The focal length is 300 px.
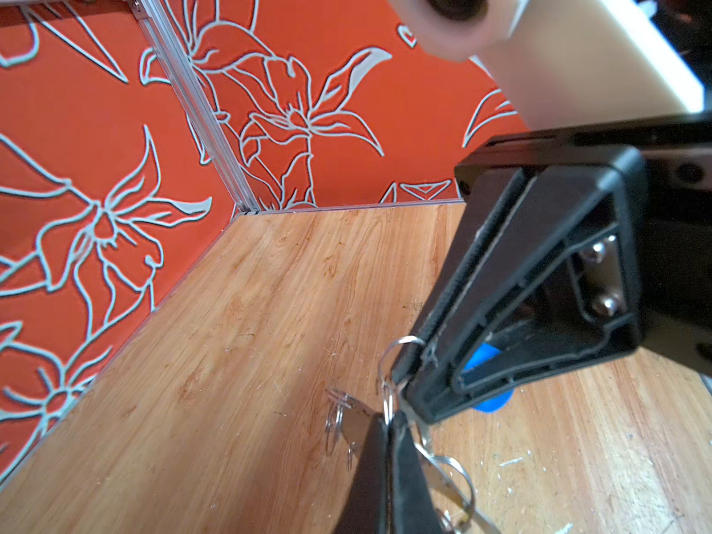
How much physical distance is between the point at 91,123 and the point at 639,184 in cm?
64.3

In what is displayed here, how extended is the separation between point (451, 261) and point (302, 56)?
571mm

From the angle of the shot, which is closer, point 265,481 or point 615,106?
point 615,106

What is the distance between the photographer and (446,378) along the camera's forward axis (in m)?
0.09

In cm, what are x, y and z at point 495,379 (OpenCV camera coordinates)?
(4.5, 3.3, 9.2)

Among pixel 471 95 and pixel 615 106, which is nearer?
pixel 615 106

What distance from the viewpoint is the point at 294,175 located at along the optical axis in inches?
27.61

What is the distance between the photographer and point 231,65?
577mm

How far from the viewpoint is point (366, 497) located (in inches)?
2.55

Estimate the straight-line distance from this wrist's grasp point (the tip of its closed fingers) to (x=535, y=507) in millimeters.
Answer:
231

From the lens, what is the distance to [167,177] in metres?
0.59

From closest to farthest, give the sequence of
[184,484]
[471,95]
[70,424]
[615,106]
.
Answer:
[615,106] → [184,484] → [70,424] → [471,95]

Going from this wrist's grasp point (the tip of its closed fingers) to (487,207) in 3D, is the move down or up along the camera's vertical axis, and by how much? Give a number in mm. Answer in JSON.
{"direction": "up", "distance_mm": 67}

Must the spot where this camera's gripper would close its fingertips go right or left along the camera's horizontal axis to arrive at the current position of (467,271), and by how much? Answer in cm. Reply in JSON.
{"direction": "right", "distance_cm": 2.7}

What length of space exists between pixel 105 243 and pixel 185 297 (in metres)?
0.13

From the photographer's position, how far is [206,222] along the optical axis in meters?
0.68

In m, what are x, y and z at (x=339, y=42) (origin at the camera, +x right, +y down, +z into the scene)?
(-0.025, -0.357, 0.503)

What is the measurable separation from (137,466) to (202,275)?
0.30m

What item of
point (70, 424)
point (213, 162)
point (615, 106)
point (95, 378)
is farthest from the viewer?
point (213, 162)

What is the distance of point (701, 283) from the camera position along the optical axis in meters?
0.07

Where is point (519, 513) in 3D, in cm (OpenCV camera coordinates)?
(13.1, 18.3, 23.0)

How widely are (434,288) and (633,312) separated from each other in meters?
0.06

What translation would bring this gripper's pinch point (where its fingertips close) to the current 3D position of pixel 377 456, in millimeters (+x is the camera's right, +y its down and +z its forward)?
(-4, -4, -20)

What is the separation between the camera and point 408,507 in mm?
61

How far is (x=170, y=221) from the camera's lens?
1.961ft

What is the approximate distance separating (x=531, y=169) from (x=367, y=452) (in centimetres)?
9.3
